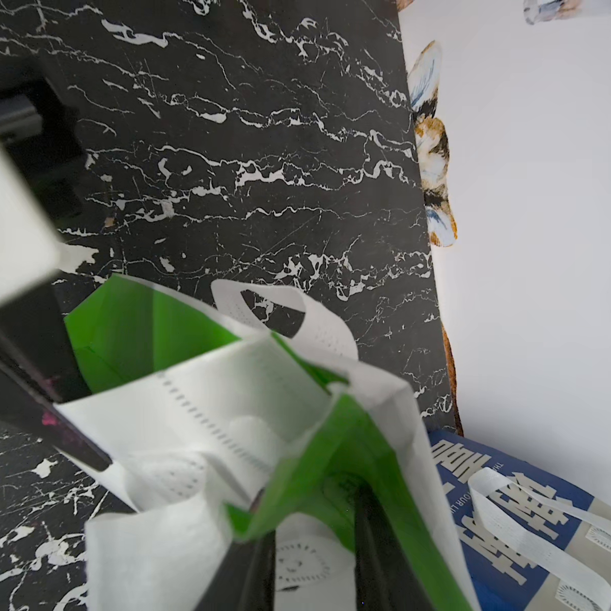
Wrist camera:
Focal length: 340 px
how far from the white strap handle near [571, 569] are the gripper tips right now
In inches, please.
12.4 inches in a straight line.

